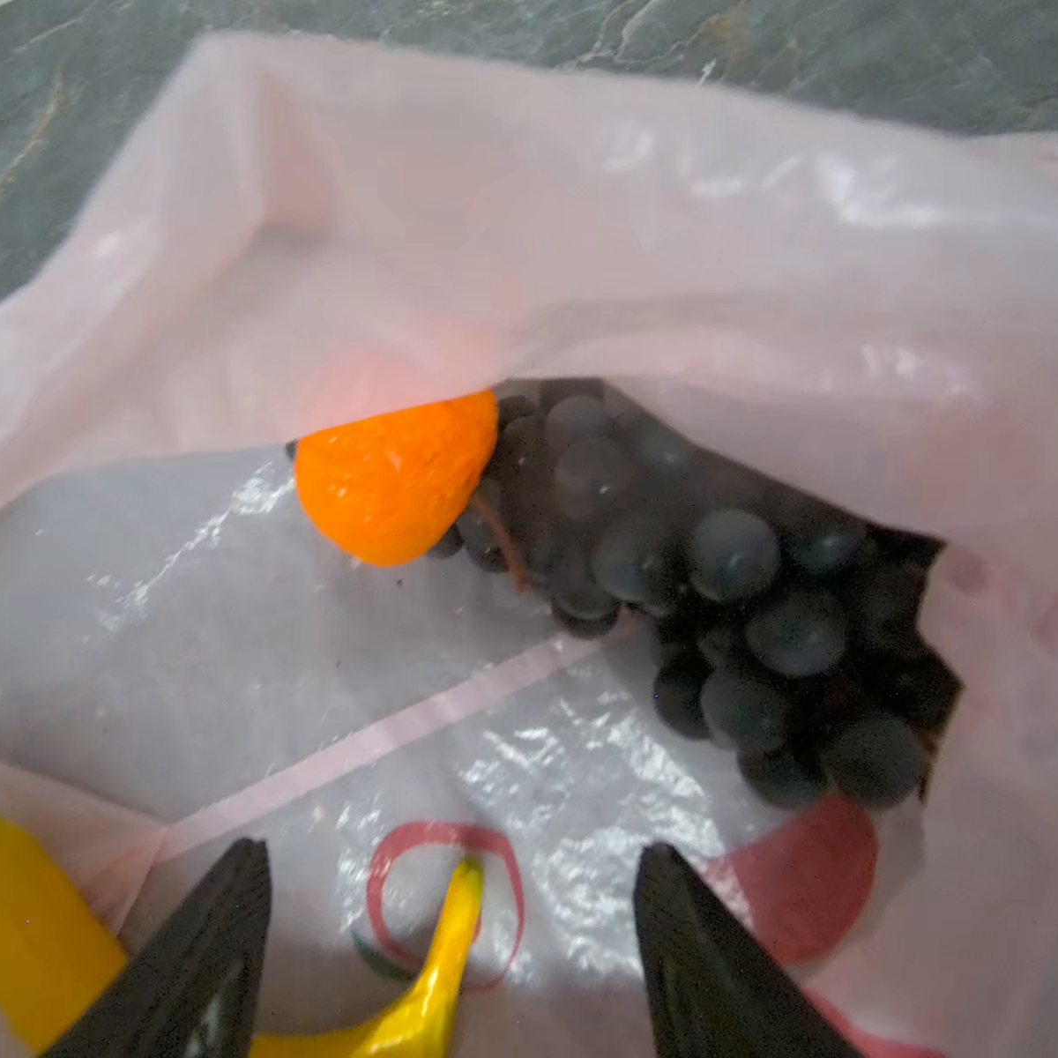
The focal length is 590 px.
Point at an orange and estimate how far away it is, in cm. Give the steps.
Location: (387, 472)
Opposite edges: (305, 510), (484, 467)
Size in pixels = √((484 − 305)² + (510 − 467)²) = 184 px
Physical size ≈ 4.3 cm
Depth = focal length × physical size ÷ size in pixels = 590 × 4.3 ÷ 184 = 13.8 cm
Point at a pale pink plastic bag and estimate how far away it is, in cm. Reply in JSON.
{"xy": [134, 592], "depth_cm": 22.3}
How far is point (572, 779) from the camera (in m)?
0.175
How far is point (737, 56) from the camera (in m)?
0.201
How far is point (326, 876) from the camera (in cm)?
18.7
